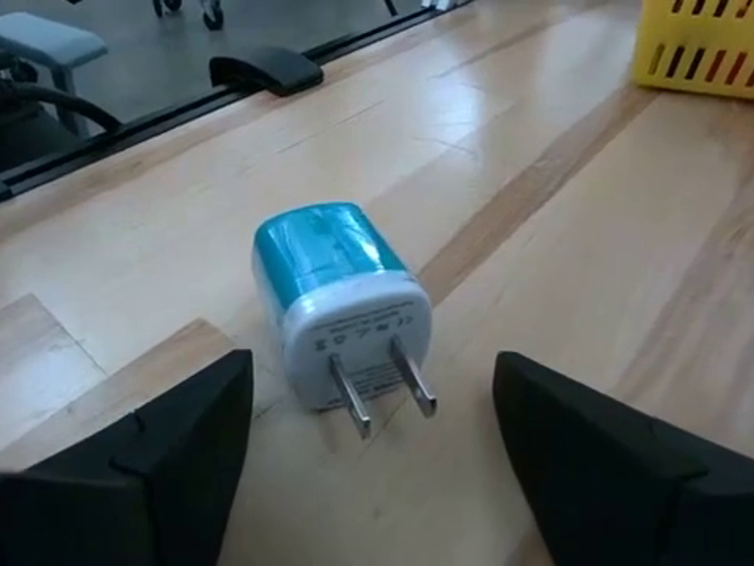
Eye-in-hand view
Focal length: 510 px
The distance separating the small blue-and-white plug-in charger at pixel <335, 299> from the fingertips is 2.7 centimetres.
